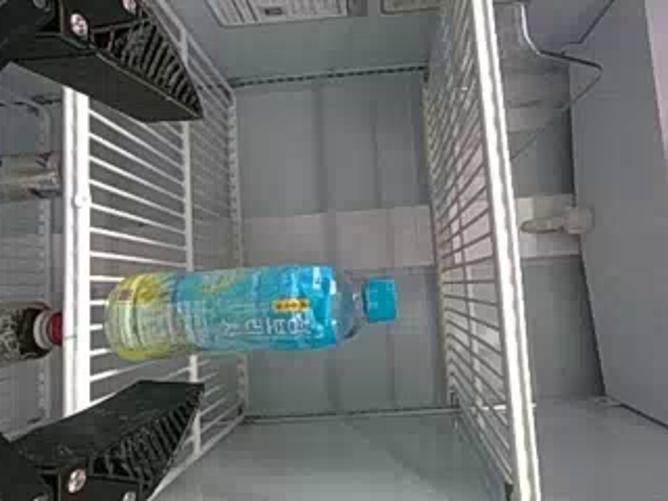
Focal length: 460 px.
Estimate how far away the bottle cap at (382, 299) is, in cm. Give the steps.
True span ≈ 3.0 cm
Opposite edges: (382, 278), (382, 320)
Span in the image = 320 - 278 = 42 px
Distance from the camera = focal length * true span / span in the image = 460 * 3.0 / 42 = 32.9 cm
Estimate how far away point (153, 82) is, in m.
0.154
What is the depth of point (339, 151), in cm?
65.3
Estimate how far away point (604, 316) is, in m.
0.564
